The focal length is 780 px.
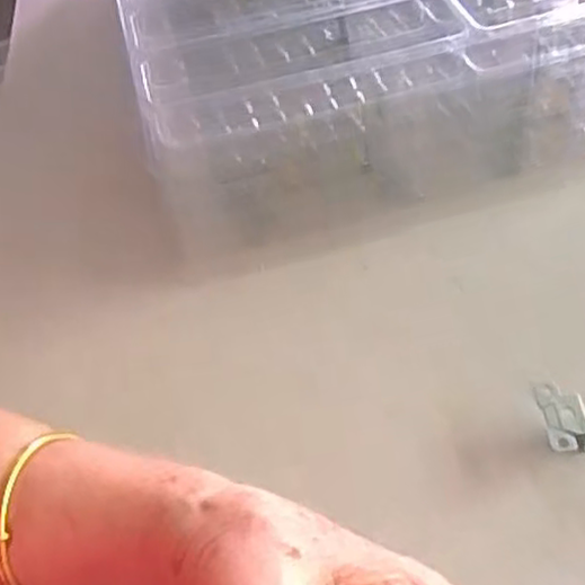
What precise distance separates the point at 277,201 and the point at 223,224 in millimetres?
33

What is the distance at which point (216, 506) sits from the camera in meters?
0.28

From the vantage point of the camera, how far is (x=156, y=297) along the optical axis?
440mm

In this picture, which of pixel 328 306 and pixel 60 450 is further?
pixel 328 306

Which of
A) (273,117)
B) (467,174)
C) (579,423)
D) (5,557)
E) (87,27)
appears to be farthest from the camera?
(87,27)

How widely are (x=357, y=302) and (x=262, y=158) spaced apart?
3.69 inches

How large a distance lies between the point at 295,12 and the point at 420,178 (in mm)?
119

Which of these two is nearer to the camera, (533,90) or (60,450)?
(60,450)

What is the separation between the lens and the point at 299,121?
1.309ft

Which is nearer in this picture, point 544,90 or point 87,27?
point 544,90

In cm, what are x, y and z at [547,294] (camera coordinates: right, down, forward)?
(13.8, 0.1, 41.9)

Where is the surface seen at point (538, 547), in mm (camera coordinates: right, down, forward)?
(103, 105, 334)

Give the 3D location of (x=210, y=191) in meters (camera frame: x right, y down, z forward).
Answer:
(-0.044, -0.055, 0.420)

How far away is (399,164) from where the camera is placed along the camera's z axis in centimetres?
43.2

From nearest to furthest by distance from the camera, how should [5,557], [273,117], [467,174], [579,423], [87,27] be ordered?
[5,557], [579,423], [273,117], [467,174], [87,27]

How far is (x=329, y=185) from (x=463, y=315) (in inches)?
4.03

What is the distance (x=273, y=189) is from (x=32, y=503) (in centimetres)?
20.0

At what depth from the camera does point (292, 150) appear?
41.1cm

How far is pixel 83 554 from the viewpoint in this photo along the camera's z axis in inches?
11.65

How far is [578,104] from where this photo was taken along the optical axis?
1.453 feet

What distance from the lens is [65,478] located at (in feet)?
1.01

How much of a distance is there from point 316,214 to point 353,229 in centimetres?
2.5

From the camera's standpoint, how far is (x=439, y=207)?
456 mm
